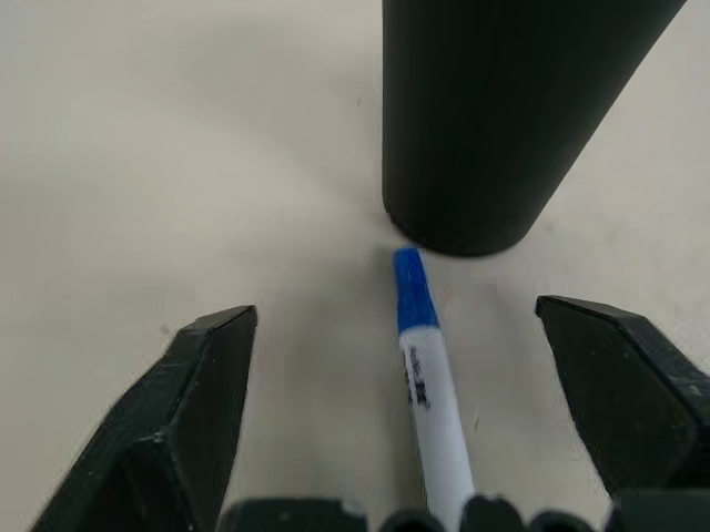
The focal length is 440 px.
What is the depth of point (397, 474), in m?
0.120
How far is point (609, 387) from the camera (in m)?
0.076
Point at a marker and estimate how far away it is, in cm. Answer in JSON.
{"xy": [433, 394], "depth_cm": 11.8}
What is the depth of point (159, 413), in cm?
6.1
